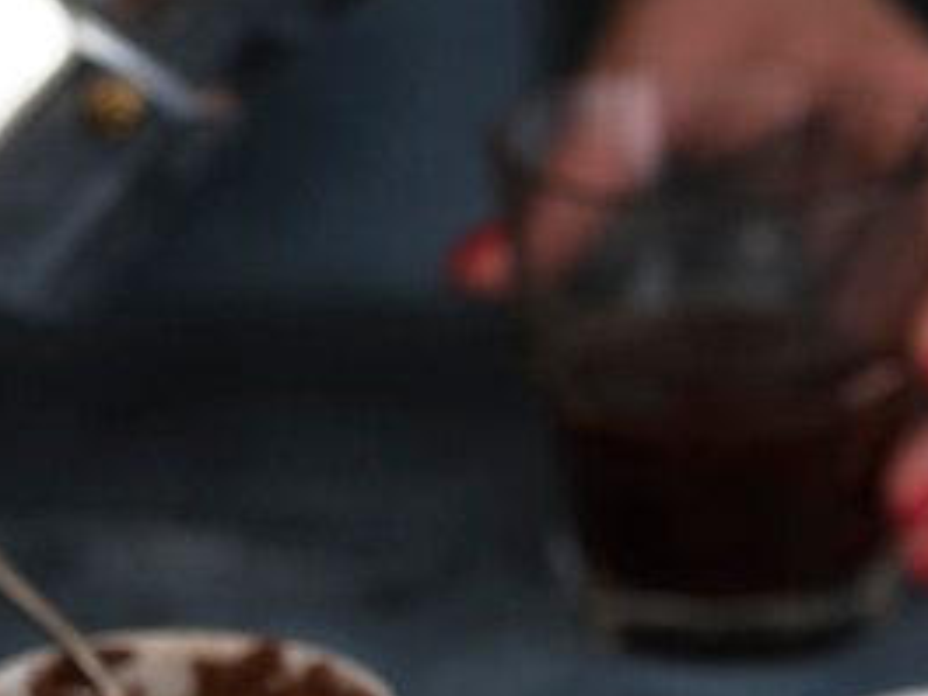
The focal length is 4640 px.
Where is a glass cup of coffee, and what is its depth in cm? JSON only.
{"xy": [723, 348], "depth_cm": 94.1}
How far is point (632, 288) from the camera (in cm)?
95.2
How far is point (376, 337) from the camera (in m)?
1.167
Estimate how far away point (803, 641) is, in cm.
97.7
